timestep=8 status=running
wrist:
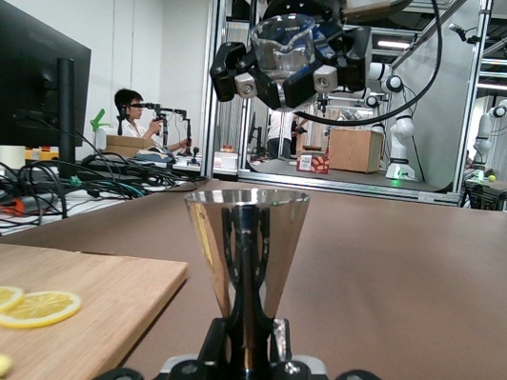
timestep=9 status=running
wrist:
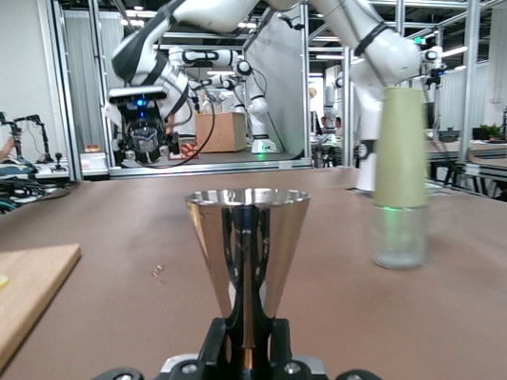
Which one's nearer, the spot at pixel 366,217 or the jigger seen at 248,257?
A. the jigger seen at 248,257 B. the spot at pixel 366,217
A.
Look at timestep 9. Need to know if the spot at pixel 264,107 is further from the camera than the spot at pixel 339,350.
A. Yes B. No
A.
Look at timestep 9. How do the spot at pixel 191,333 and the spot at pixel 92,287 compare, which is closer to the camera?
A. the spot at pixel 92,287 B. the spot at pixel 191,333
B.
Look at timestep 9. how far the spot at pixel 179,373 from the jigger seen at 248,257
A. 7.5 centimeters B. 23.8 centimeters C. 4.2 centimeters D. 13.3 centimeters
C.
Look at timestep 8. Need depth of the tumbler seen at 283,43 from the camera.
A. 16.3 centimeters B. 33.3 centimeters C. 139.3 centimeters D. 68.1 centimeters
B.
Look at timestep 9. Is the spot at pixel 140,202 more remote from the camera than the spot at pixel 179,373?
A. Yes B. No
A.
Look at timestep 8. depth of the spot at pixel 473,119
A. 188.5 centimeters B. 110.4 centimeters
A.
